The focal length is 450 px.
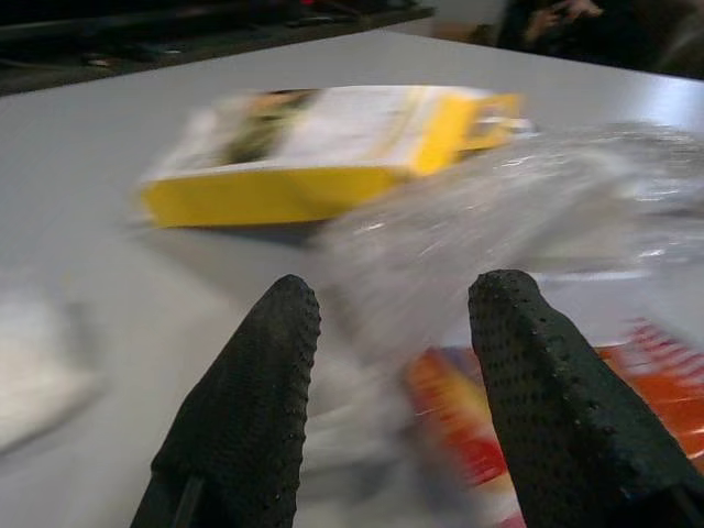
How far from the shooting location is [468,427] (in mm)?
132

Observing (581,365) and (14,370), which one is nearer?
(581,365)

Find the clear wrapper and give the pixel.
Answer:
(495, 220)

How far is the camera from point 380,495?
134 millimetres

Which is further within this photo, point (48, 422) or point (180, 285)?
point (180, 285)

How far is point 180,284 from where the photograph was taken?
0.746ft

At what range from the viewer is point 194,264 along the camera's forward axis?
0.240 metres

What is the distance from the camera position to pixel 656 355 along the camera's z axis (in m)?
0.152

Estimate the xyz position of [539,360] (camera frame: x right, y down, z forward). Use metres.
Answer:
(0.028, 0.015, 0.069)

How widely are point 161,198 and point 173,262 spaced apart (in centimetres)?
3.6

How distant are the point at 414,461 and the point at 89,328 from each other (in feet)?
0.492

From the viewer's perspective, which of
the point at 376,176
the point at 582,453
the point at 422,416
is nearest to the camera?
the point at 582,453

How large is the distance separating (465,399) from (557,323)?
6.9 cm

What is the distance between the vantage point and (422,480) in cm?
13.9

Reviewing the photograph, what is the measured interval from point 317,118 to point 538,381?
0.636 feet

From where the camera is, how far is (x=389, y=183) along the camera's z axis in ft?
0.657

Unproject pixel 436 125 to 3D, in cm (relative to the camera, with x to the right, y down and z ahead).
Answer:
(3.7, -6.3, 20.7)

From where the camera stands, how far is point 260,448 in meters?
0.061
